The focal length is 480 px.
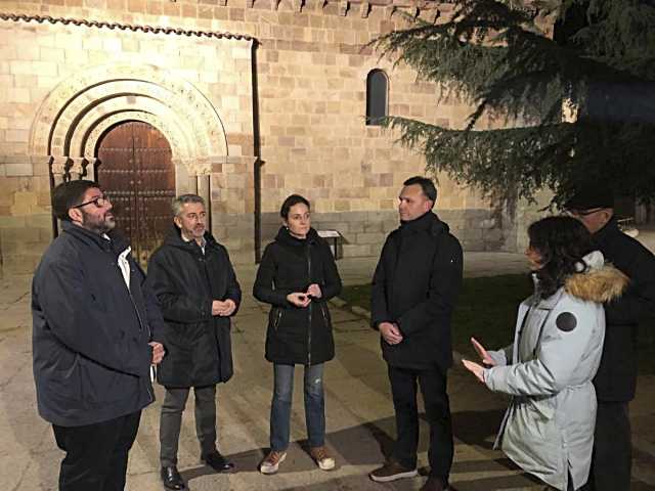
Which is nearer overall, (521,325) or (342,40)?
(521,325)

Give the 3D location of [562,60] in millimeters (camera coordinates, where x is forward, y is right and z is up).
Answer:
(3914, 1898, 1493)

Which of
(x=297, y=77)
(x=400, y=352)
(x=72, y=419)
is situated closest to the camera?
(x=72, y=419)

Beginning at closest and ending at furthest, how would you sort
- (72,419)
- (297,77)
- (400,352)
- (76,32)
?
(72,419), (400,352), (76,32), (297,77)

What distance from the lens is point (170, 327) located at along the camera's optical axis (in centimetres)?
304

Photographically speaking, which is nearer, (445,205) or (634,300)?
(634,300)

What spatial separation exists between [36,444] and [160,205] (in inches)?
335

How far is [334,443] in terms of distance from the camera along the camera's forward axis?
11.6ft

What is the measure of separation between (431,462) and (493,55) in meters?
4.64

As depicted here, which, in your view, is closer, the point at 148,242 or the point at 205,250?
the point at 205,250

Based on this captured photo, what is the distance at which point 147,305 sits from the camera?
268 centimetres

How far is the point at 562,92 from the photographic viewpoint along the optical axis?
473cm

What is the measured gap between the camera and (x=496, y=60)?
5625mm

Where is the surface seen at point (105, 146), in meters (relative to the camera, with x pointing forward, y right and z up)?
(10.91, -4.99, 2.22)

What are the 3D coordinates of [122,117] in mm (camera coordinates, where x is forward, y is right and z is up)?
(10672, -4520, 2829)

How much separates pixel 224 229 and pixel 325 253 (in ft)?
26.7

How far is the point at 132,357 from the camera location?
219 centimetres

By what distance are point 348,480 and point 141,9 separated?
1045cm

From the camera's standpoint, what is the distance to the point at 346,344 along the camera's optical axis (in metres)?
5.78

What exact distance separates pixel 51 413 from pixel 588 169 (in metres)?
4.23

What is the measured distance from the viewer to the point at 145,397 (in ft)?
7.58

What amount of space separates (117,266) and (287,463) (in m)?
1.81

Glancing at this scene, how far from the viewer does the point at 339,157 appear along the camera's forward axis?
12055 mm
